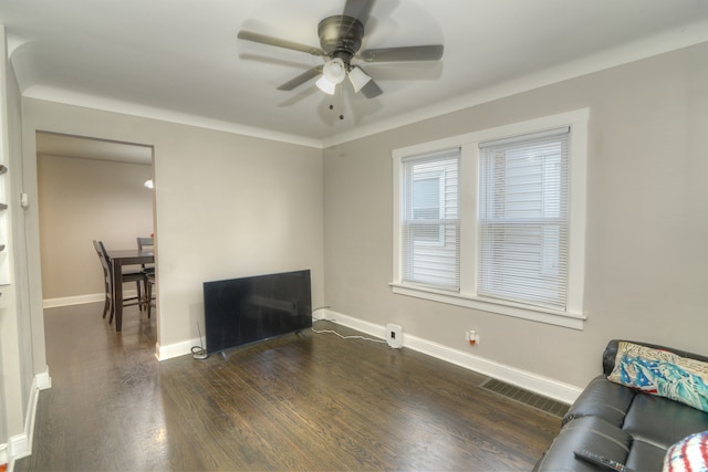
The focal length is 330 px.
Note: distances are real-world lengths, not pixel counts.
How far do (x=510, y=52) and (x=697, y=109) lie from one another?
43.7 inches

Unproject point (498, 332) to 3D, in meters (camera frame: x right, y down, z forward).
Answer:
(1.23, 0.82, 2.82)

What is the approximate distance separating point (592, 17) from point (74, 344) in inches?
211

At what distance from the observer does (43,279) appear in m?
5.30

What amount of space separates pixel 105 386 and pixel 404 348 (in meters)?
2.70

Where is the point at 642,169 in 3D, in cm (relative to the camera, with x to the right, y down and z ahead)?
(184, -42, 211)

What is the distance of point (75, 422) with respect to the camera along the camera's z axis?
2.22 m

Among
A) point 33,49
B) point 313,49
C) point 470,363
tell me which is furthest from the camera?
point 470,363

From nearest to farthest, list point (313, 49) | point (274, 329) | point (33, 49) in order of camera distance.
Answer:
point (313, 49) → point (33, 49) → point (274, 329)

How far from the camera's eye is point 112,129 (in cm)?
298

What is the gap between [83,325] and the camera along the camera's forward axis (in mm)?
4348

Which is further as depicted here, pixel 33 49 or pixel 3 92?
pixel 33 49

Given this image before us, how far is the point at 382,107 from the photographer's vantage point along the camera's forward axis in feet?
10.6

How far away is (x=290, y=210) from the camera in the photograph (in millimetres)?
4227

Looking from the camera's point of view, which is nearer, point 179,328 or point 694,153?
point 694,153

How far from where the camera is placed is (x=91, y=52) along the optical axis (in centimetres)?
215

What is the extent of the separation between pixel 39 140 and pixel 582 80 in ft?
20.5

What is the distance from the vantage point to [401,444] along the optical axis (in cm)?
201

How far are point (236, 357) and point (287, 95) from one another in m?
2.56

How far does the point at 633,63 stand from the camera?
2.12 metres

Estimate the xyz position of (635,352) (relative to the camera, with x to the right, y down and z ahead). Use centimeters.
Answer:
(165, 68, 193)

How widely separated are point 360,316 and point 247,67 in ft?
9.55
